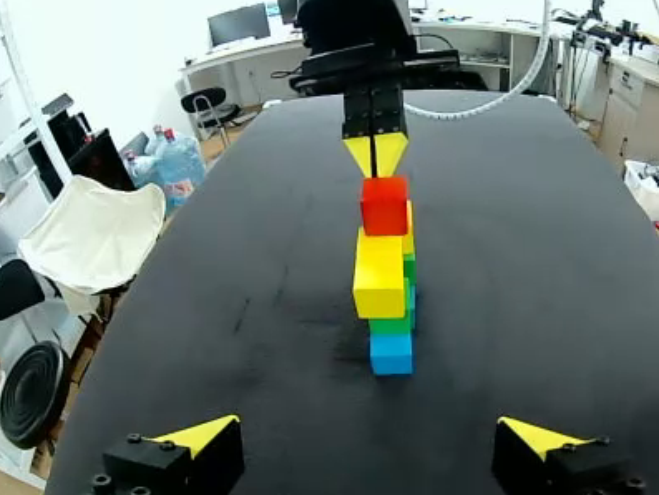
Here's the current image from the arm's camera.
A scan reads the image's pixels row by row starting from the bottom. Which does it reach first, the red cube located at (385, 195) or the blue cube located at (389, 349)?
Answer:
the blue cube
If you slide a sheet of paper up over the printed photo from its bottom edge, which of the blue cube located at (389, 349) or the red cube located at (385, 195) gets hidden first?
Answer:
the blue cube
